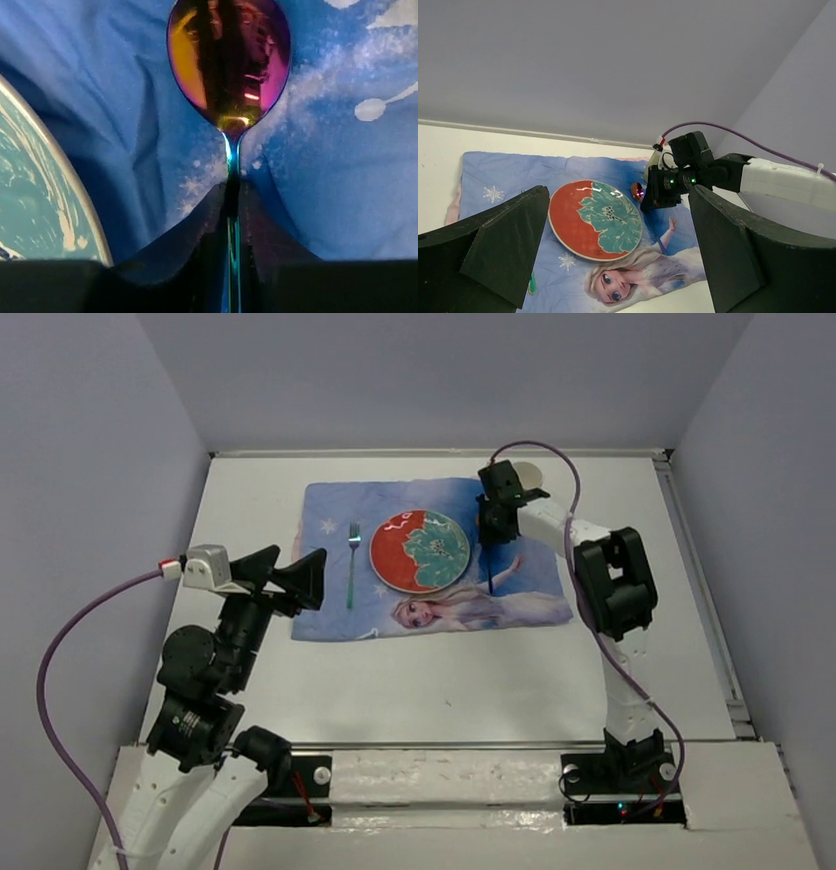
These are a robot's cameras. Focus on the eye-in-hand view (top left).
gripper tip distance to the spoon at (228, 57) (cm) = 5.5
